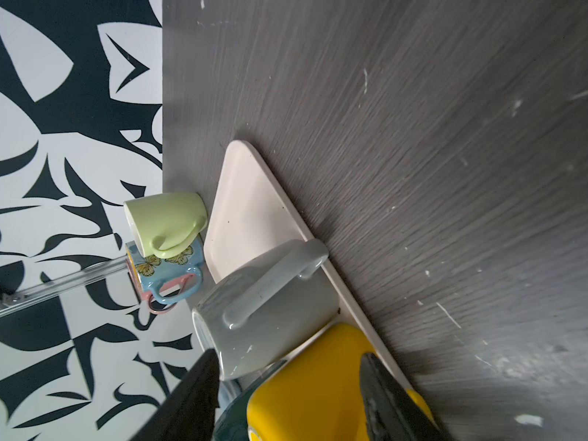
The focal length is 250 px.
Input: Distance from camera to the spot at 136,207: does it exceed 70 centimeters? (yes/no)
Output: no
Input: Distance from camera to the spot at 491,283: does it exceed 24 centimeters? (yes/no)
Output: no
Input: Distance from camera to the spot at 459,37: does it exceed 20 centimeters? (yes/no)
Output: no
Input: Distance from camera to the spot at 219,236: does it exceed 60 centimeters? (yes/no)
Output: no
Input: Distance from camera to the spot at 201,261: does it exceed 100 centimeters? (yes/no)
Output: no
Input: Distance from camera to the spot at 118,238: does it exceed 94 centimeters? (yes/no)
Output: no
